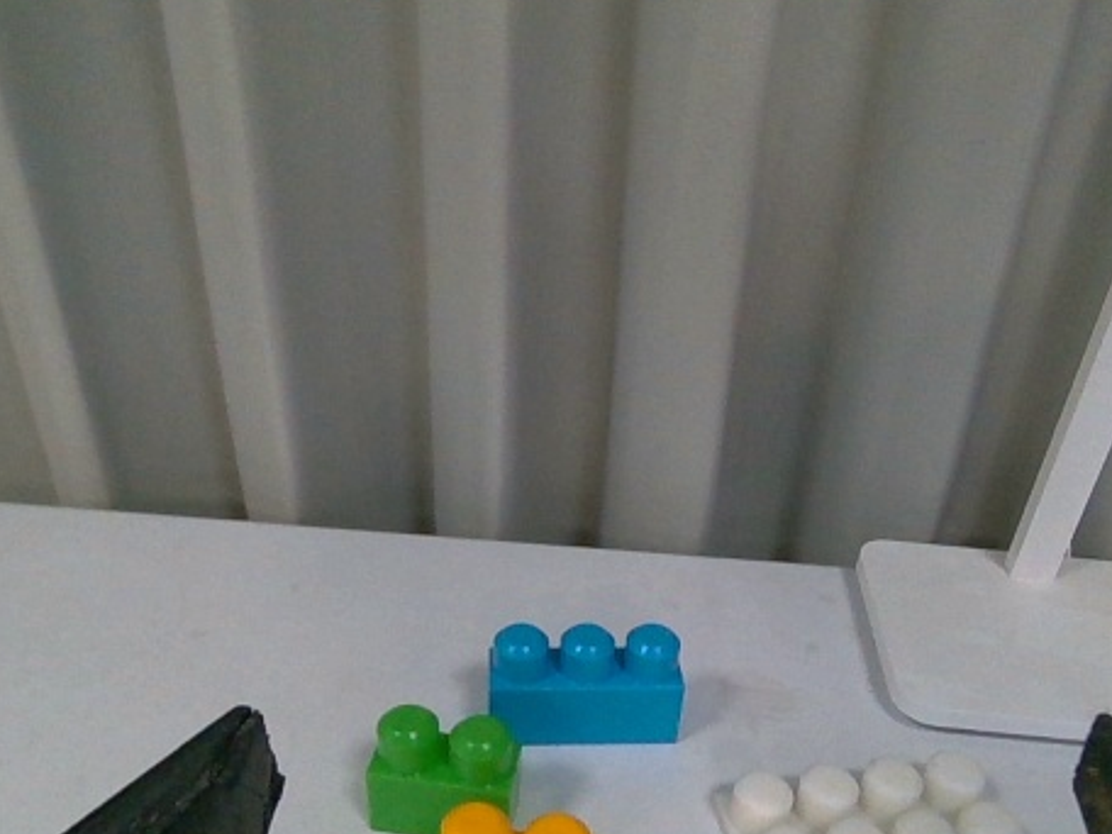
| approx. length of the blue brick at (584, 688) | 4 in |
